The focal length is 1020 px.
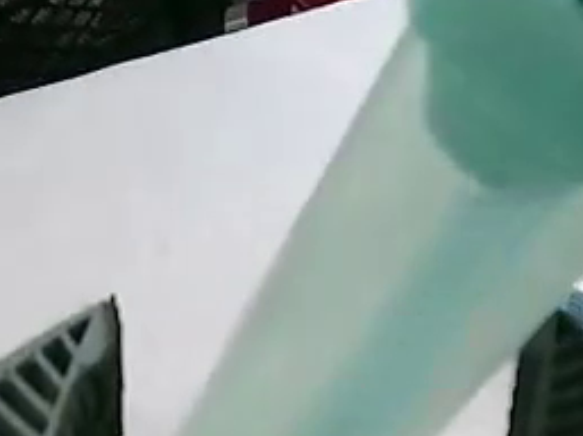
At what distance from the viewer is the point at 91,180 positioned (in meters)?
0.393

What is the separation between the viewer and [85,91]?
1.438 feet

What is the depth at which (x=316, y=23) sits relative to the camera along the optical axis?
461mm

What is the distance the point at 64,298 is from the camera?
0.347m

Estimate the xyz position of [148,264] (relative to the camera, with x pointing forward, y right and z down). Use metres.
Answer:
(0.356, -0.050, 0.016)

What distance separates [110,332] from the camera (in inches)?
4.66

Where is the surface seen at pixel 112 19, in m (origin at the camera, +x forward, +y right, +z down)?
(0.770, -0.137, -0.152)

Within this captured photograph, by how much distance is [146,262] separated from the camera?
1.171 ft

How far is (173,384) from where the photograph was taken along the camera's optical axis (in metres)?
0.314

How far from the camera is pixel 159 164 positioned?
1.299 feet

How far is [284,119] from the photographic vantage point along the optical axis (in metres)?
0.411
